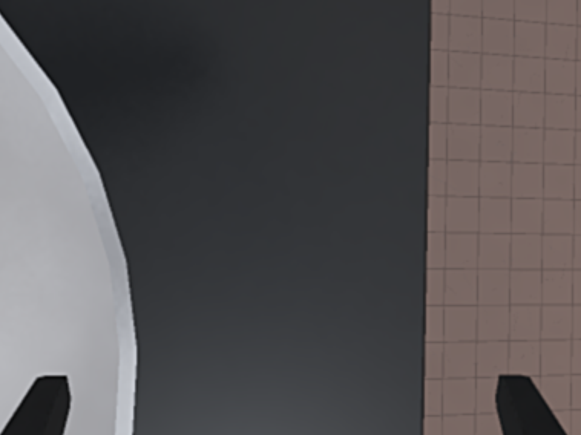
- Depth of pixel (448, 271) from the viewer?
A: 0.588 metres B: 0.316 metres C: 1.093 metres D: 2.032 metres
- C
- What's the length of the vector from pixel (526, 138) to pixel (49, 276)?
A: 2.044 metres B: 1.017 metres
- B
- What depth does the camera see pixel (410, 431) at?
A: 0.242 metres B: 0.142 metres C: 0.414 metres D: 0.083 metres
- A
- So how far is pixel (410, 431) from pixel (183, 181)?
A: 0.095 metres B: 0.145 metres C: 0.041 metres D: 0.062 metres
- A
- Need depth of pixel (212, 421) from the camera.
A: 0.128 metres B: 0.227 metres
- B
